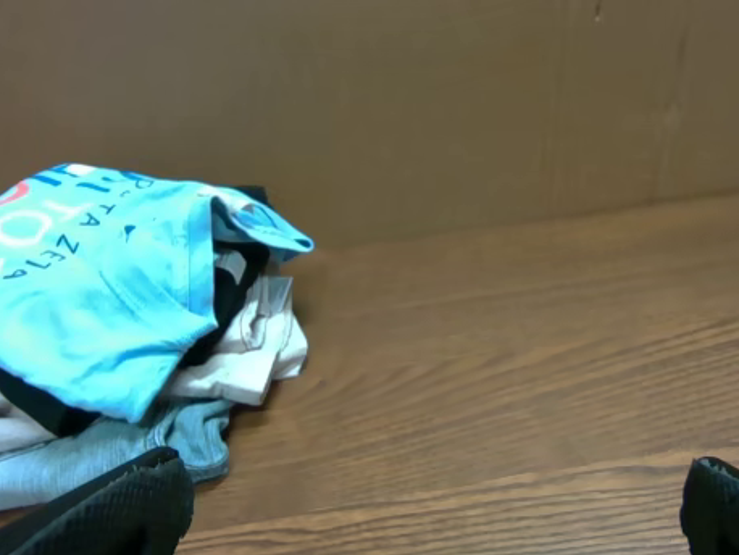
Centering the tool tip on the blue T-shirt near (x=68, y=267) calls for a sideways translation of 248 millimeters left.
The along-axis distance from the fingertips to the blue T-shirt works out to 249 millimeters.
